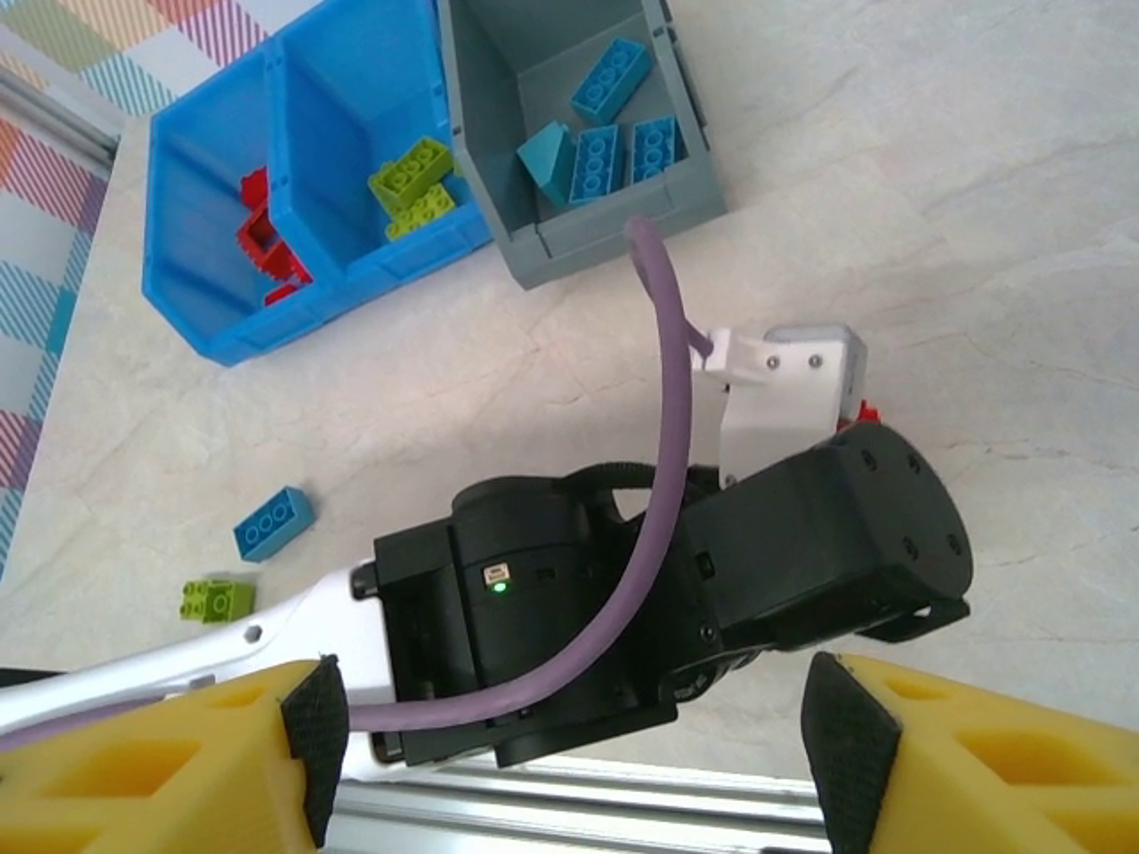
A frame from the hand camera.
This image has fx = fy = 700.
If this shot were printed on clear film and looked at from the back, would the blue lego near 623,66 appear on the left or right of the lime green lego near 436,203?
left

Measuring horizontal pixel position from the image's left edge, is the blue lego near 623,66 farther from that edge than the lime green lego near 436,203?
yes

